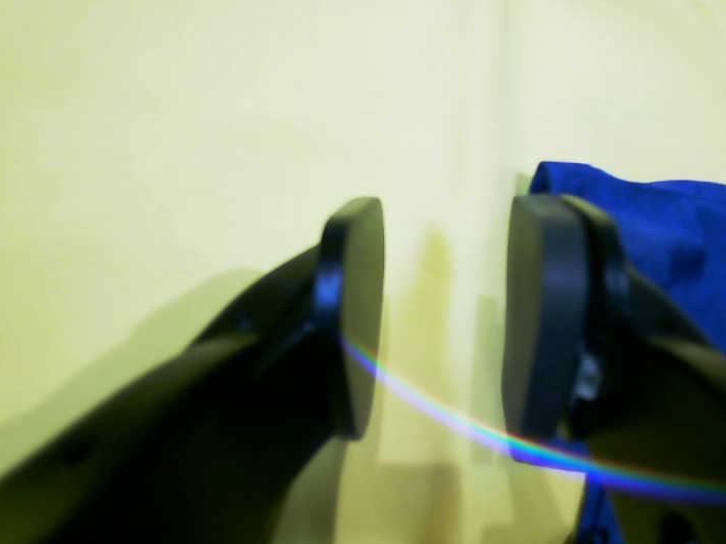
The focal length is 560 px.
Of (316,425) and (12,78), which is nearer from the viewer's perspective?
(316,425)

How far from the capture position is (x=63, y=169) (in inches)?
6.01

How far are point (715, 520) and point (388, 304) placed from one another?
0.369 ft

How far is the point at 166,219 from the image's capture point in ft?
0.51

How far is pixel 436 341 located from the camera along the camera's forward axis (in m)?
0.17

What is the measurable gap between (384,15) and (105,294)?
114 millimetres

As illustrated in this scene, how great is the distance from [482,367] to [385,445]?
0.04 metres

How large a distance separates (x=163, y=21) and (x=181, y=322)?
0.08m

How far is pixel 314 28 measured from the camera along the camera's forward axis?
17.2 centimetres

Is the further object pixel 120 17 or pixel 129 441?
pixel 120 17

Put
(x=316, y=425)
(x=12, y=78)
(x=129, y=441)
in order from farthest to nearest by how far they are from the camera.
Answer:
1. (x=12, y=78)
2. (x=316, y=425)
3. (x=129, y=441)

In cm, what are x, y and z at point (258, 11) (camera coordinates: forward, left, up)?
(16.9, 2.9, 7.5)

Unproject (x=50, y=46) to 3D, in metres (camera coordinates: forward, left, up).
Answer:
(0.156, 0.076, 0.056)

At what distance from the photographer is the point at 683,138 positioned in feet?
0.66

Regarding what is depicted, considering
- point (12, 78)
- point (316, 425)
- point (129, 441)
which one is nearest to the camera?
point (129, 441)

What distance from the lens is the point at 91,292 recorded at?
0.15 m

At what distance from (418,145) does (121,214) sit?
83mm

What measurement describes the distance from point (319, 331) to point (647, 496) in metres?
0.05

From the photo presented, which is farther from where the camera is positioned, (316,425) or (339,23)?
(339,23)

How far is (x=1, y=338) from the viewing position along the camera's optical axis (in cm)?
14.5

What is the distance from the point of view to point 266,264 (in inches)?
6.29

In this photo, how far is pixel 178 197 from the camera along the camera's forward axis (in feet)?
0.52

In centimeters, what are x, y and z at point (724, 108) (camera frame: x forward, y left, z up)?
(20.7, -14.8, 6.8)
